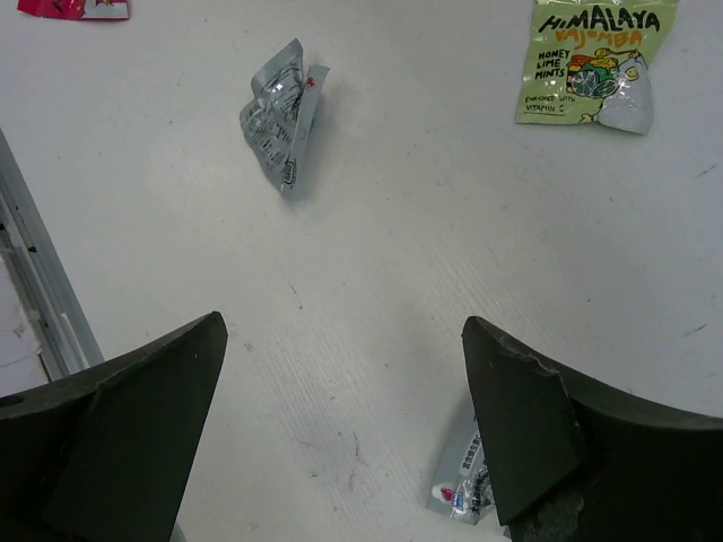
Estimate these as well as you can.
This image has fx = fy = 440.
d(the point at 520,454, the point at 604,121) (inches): 11
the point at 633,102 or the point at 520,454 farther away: point at 633,102
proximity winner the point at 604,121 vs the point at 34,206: point at 604,121
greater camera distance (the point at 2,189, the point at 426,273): point at 2,189
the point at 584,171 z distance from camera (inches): 12
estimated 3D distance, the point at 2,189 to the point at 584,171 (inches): 18
